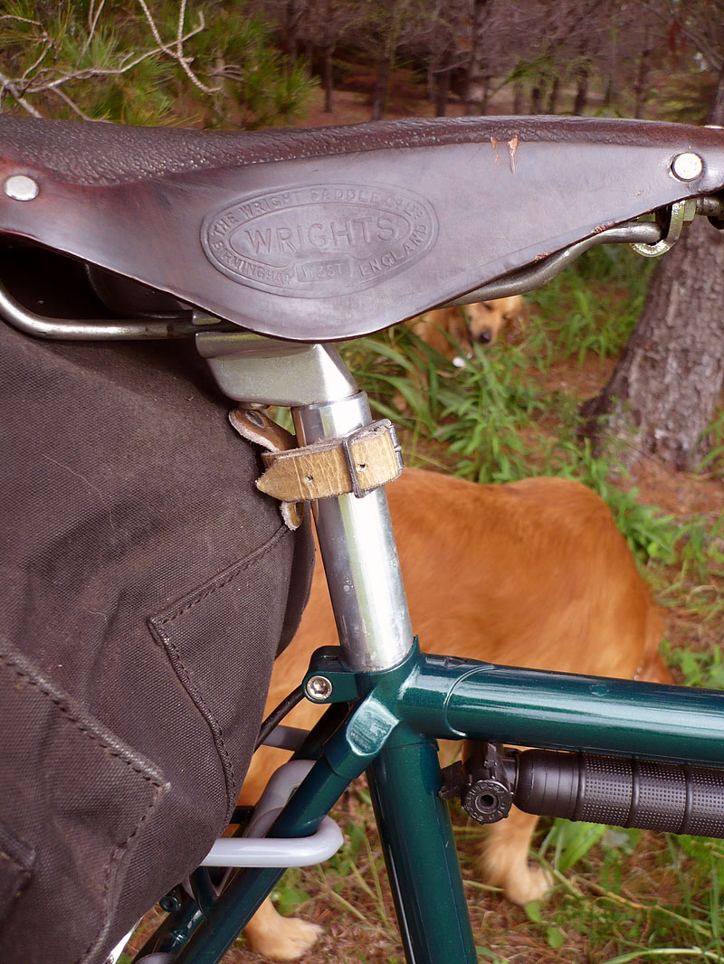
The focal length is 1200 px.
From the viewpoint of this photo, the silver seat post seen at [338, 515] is 18.4 inches away.
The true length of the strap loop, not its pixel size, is 2.2 inches.
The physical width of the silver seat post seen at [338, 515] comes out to 1.0 inches.
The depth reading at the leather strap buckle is 17.6 inches.
